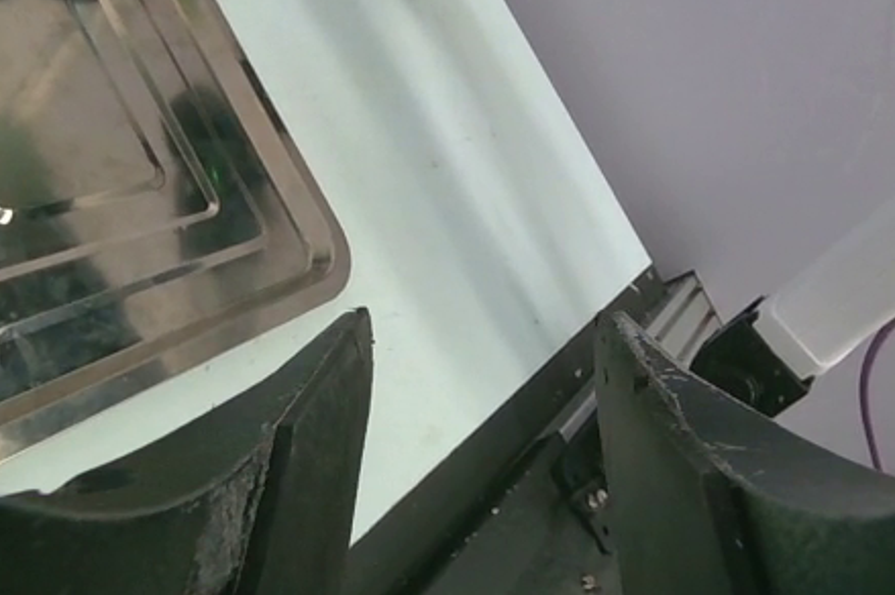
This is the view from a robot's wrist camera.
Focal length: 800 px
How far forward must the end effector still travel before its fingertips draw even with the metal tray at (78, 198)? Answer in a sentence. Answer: The metal tray at (78, 198) lies ahead of the gripper tips, along the gripper axis, by 15.3cm.
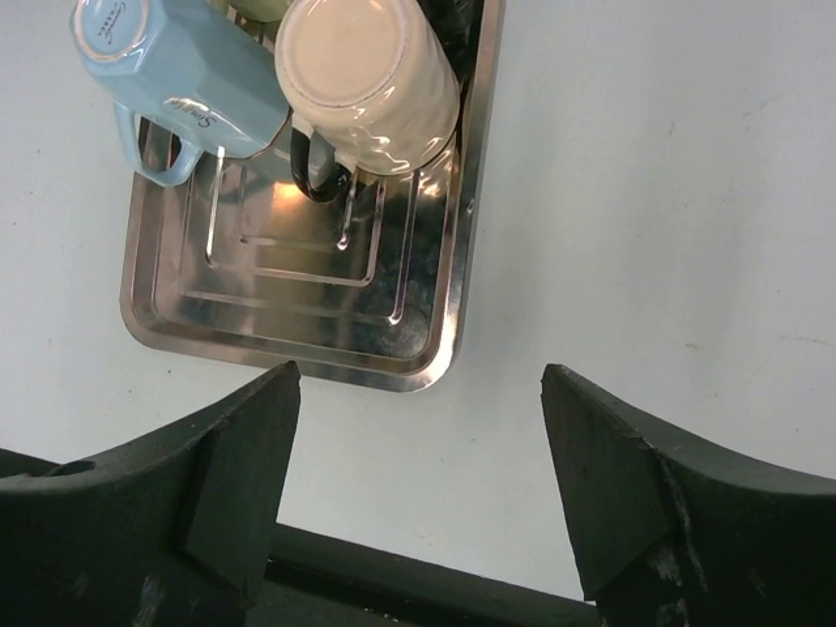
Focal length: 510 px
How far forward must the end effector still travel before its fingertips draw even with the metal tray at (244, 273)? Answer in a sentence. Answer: The metal tray at (244, 273) lies ahead of the gripper tips, along the gripper axis, by 17.4cm.
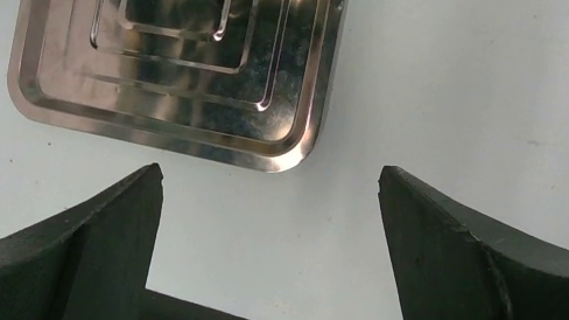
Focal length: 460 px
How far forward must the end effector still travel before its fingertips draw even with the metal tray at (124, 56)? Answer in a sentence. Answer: The metal tray at (124, 56) lies ahead of the gripper tips, along the gripper axis, by 18.5cm.
